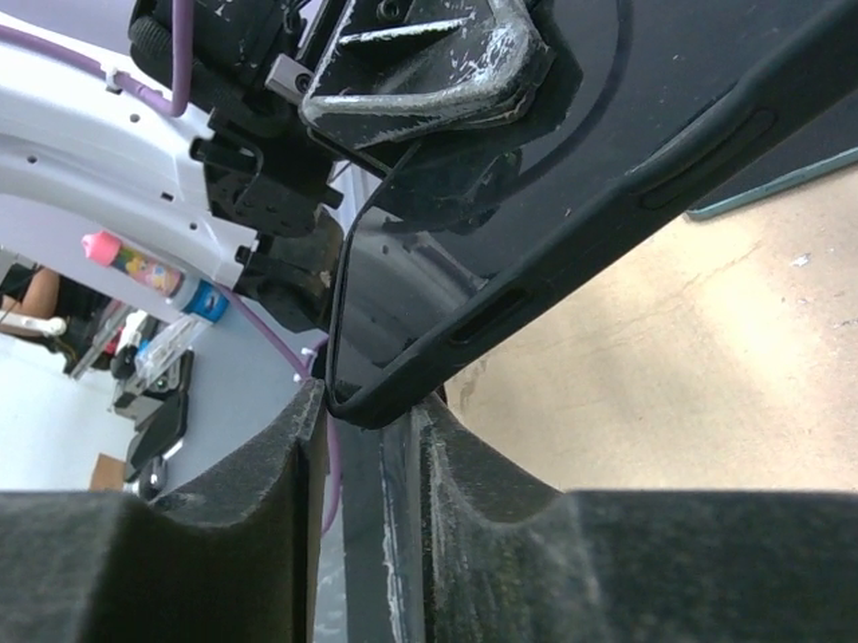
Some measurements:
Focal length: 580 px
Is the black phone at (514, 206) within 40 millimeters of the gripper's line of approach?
No.

